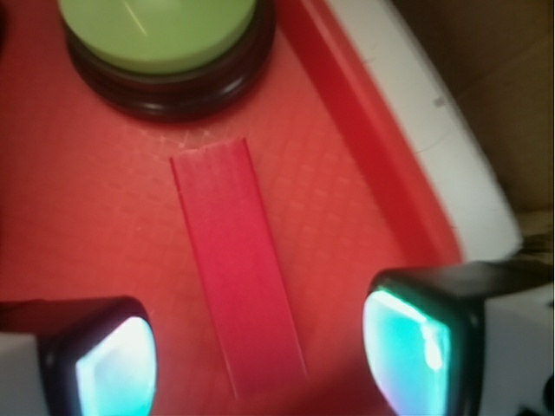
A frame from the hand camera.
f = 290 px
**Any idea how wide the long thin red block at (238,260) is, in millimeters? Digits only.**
29

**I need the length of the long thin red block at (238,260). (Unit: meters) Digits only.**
0.092

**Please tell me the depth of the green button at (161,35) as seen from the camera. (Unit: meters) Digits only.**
0.093

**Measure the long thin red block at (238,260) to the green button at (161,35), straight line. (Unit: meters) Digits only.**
0.082

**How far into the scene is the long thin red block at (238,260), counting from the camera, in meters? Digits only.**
0.103

